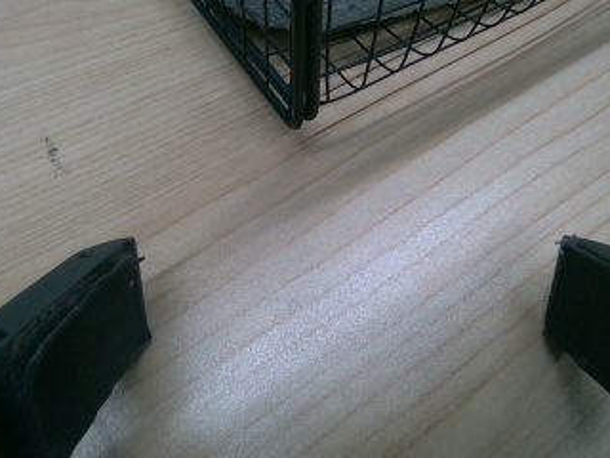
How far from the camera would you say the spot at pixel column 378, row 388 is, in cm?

9.0

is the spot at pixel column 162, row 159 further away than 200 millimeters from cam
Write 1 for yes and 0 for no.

0

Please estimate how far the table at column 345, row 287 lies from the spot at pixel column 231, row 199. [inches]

1.5

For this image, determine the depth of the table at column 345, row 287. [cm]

10.1

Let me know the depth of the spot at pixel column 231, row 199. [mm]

112

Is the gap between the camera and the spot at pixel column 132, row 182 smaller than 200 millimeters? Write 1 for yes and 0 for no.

1

